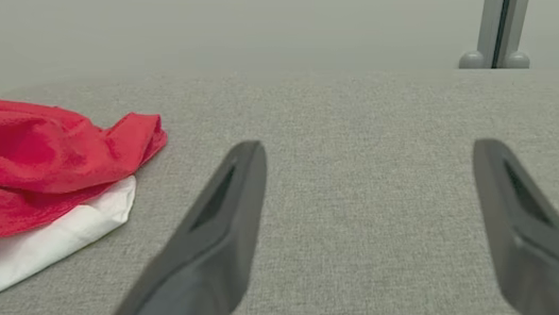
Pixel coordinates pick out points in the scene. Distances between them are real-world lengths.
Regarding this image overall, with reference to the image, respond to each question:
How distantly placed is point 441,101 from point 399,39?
0.406m

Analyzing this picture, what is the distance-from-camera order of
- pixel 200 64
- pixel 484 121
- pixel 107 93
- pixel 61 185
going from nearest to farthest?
pixel 61 185 → pixel 484 121 → pixel 107 93 → pixel 200 64

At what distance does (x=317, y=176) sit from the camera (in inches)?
13.16

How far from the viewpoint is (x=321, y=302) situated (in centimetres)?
25.5

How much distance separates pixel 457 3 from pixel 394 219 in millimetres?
556

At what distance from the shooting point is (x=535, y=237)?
2.84 inches

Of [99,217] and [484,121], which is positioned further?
[484,121]

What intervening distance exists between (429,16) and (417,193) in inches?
20.66

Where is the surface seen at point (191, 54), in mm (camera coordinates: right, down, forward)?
(-133, -159, 832)

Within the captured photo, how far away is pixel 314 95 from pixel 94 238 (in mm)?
203

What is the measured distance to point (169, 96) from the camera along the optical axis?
1.492 feet

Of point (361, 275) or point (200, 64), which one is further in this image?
point (200, 64)

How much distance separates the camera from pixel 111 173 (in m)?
0.328

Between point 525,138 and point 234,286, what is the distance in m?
0.318

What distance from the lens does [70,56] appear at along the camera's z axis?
854 mm

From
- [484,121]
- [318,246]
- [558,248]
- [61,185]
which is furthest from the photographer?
[484,121]

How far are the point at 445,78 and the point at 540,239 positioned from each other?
1.319 ft

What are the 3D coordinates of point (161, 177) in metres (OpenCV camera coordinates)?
(-0.073, 0.012, 0.350)

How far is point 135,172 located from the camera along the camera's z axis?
1.173 feet

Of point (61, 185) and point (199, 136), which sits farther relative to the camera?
point (199, 136)

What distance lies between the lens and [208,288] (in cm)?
8.3

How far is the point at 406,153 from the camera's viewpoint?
1.133 feet

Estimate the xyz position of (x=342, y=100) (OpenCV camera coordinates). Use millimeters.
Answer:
(51, -46, 423)
